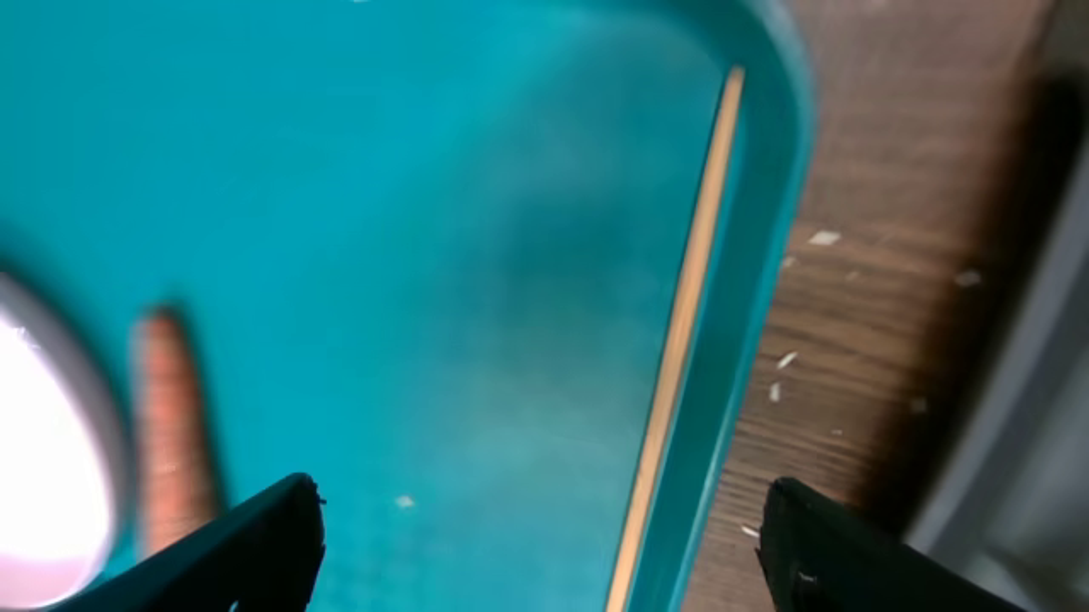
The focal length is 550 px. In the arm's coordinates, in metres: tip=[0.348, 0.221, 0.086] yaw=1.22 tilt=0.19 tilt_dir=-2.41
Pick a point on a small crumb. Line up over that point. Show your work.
Small crumb: pixel (826, 237)
Where the gripper would land: (587, 321)
Error right in the image ≈ 0.067 m
Error up in the image ≈ 0.031 m
Image right, in the arm's axes = (cos(yaw), sin(yaw)) = (cos(1.22), sin(1.22)) = (0.344, 0.939)
Image up, in the arm's axes = (-sin(yaw), cos(yaw)) = (-0.939, 0.344)
Move = error right * image right + error up * image up = 0.067 * (0.344, 0.939) + 0.031 * (-0.939, 0.344) = (-0.006, 0.074) m
Goal = tip + move = (0.348, 0.221) + (-0.006, 0.074) = (0.342, 0.295) m
Length of the move = sqrt((-0.006)^2 + 0.074^2) = 0.074 m
Lined up already (within 0.02 m)? 0.074 >= 0.02, so no
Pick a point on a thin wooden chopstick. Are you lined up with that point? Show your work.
Thin wooden chopstick: pixel (705, 220)
Where the gripper would land: (587, 321)
Error right in the image ≈ 0.033 m
Error up in the image ≈ 0.034 m
Image right, in the arm's axes = (cos(yaw), sin(yaw)) = (cos(1.22), sin(1.22)) = (0.344, 0.939)
Image up, in the arm's axes = (-sin(yaw), cos(yaw)) = (-0.939, 0.344)
Move = error right * image right + error up * image up = 0.033 * (0.344, 0.939) + 0.034 * (-0.939, 0.344) = (-0.021, 0.043) m
Goal = tip + move = (0.348, 0.221) + (-0.021, 0.043) = (0.327, 0.264) m
Length of the move = sqrt((-0.021)^2 + 0.043^2) = 0.048 m
Lined up (within 0.02 m)? 0.048 >= 0.02, so no
